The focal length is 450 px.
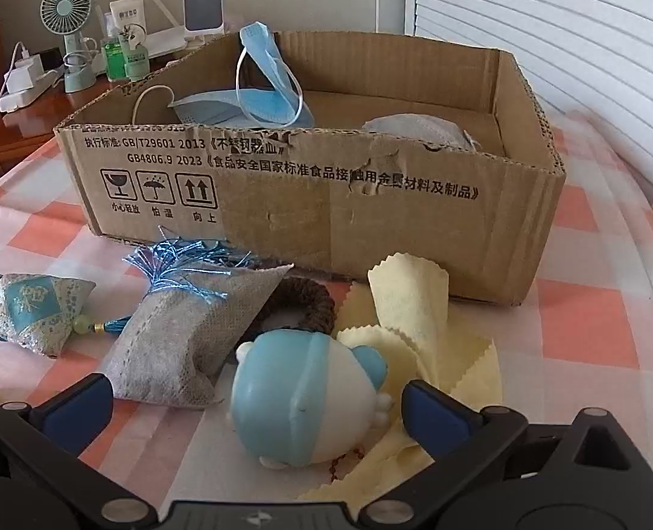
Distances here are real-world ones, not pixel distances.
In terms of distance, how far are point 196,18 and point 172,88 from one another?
0.434m

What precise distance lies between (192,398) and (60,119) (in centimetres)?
60.1

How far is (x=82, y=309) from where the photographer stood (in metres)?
0.207

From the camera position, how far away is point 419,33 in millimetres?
827

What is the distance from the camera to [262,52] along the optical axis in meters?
0.270

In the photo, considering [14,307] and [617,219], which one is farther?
[617,219]

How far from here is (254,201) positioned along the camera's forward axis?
0.201 m

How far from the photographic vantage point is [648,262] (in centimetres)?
23.7

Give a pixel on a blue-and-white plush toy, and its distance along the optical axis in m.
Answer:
[305, 400], 0.125 m

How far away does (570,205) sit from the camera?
27.9 cm

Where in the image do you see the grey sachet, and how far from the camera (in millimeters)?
(184,346), 157 millimeters

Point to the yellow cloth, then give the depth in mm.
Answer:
(413,310), 172 mm

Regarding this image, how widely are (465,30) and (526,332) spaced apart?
2.072 ft

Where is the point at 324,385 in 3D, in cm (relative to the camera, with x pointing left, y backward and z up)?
(0.0, -12.8, -3.5)

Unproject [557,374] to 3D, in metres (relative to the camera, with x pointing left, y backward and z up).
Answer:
(-0.105, -0.178, -0.047)

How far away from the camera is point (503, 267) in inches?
7.45

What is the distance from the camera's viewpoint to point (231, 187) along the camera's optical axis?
0.655 ft

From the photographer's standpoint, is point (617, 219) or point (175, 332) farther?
point (617, 219)

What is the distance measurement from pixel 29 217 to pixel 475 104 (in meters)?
0.377

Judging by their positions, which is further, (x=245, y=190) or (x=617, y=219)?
(x=617, y=219)
